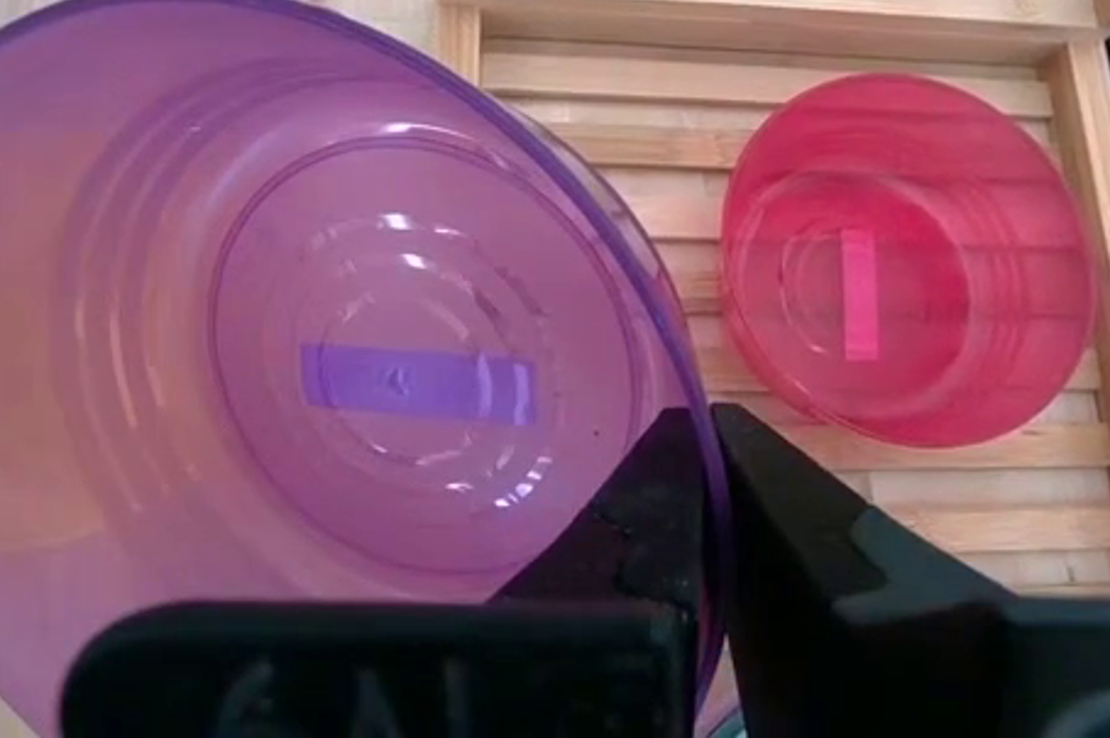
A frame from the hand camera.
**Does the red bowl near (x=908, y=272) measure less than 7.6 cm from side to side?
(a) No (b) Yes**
a

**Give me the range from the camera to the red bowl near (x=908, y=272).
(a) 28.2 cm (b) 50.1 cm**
a

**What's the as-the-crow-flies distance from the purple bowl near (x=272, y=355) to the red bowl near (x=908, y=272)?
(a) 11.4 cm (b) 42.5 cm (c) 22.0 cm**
c

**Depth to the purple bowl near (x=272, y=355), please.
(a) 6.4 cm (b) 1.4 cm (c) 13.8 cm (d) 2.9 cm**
c

